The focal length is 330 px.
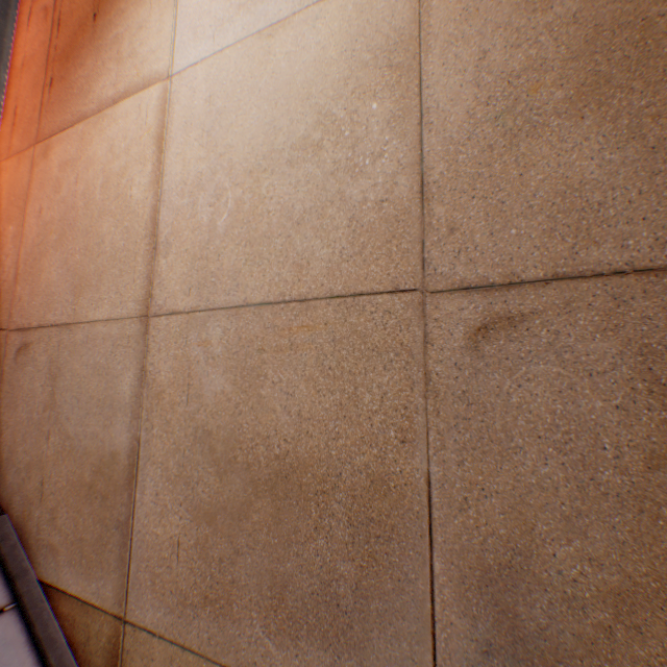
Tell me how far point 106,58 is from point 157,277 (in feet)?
6.05

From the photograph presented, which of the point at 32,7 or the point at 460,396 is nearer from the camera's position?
the point at 460,396

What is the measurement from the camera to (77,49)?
2578 mm

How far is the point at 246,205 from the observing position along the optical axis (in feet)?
5.43

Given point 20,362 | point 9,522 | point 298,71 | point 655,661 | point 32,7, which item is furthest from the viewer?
point 32,7

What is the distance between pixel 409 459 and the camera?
119 centimetres

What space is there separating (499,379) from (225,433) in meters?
1.17

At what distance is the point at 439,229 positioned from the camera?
48.9 inches

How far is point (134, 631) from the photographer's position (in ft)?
5.28

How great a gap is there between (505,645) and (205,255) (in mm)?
1928

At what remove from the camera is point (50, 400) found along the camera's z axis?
7.03 ft

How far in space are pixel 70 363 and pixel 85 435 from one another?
484 millimetres

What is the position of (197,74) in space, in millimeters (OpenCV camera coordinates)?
(-792, -1508, 1941)

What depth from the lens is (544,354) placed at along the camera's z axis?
1.06 meters

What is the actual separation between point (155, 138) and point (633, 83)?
2.28 metres

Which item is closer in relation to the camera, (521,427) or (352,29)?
(521,427)

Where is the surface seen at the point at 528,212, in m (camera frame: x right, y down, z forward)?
(0.66, -0.41, 1.13)

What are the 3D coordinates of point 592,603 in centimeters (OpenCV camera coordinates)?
(73, 76, 93)

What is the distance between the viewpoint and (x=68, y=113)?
99.0 inches

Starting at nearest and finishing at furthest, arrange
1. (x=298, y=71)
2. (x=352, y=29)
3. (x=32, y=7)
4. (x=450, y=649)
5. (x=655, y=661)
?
(x=655, y=661) < (x=450, y=649) < (x=352, y=29) < (x=298, y=71) < (x=32, y=7)

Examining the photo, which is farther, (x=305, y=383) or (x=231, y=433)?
(x=231, y=433)

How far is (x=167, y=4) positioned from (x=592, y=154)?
8.82 feet

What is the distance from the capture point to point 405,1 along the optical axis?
142 centimetres
